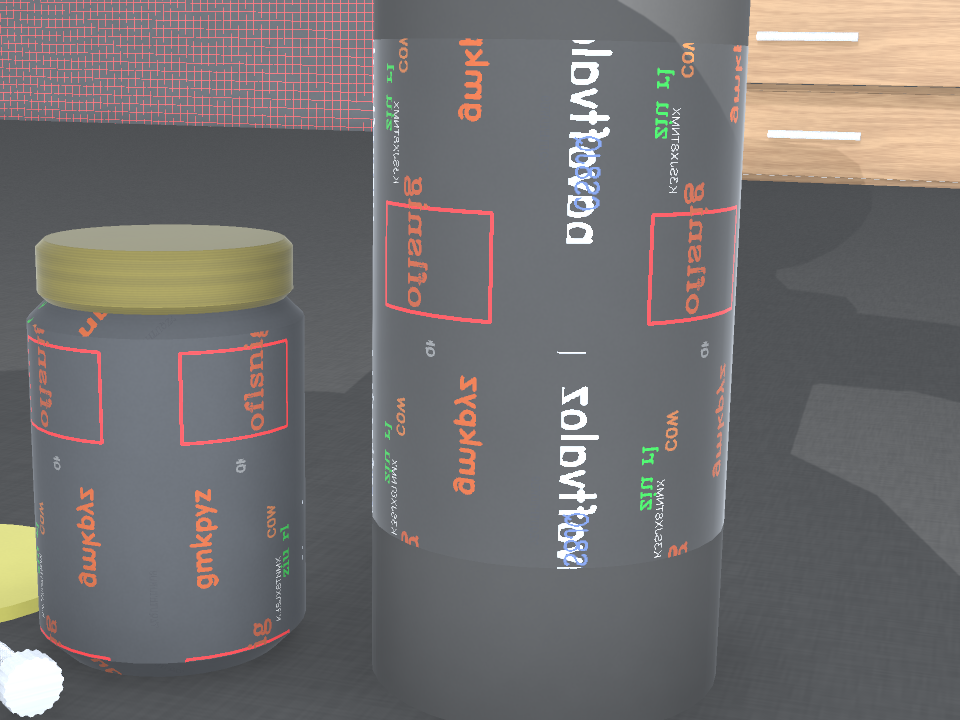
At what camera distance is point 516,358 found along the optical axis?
1.046 feet

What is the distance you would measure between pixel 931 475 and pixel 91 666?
13.10 inches

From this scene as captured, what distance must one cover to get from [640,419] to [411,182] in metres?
0.073

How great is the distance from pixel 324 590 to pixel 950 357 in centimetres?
48.3

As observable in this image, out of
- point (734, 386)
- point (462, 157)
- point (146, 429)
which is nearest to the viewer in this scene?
point (462, 157)

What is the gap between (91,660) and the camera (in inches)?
14.21

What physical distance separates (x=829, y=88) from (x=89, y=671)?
184.2 centimetres

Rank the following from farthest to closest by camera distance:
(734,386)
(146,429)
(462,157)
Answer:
(734,386), (146,429), (462,157)

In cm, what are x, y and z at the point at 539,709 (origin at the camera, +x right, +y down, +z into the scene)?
(1.4, 7.9, 33.4)

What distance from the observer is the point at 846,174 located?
2.053 m

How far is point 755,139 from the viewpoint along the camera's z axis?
208.4cm

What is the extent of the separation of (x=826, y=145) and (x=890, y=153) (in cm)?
8.8

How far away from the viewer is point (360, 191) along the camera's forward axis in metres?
1.800

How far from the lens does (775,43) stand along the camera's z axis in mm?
1894

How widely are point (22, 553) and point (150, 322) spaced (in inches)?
5.20

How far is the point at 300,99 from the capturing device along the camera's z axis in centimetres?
355.7

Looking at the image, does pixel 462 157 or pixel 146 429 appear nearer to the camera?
pixel 462 157

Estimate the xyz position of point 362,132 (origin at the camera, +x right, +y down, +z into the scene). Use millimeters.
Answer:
(-276, -534, 3449)

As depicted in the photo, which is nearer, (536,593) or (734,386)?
(536,593)

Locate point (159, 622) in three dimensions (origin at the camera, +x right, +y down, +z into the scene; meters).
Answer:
(-0.077, 0.063, 0.354)

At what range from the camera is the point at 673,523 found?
0.335 metres

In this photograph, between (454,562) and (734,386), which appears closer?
(454,562)

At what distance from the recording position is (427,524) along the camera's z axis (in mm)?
336
